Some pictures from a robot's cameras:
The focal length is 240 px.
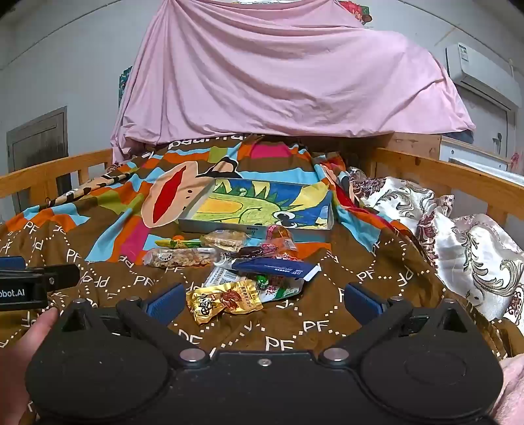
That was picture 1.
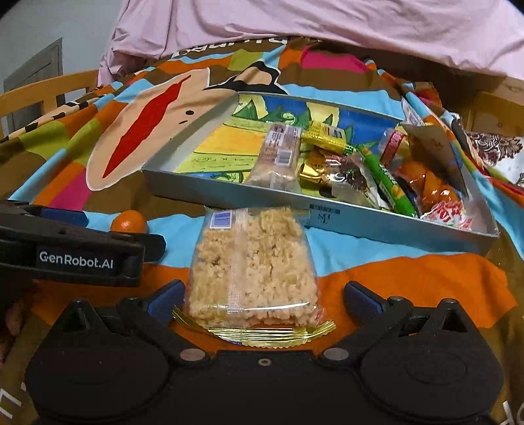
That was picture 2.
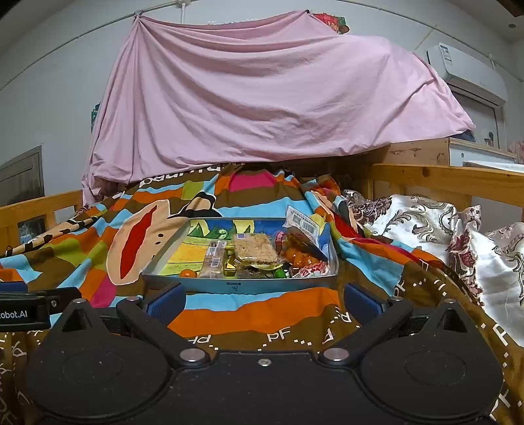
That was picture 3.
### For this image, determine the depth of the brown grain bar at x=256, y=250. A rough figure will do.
45cm

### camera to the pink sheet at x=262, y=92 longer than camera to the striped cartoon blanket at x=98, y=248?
Yes

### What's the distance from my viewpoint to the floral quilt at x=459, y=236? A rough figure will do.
28cm

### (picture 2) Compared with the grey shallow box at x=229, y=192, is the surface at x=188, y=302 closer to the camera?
Yes

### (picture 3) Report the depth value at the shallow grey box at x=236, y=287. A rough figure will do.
39cm

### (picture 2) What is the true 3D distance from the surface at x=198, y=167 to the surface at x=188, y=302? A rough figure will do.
19cm

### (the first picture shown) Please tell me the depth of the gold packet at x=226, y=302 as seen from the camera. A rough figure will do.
32cm

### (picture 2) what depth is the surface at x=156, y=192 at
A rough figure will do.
23cm

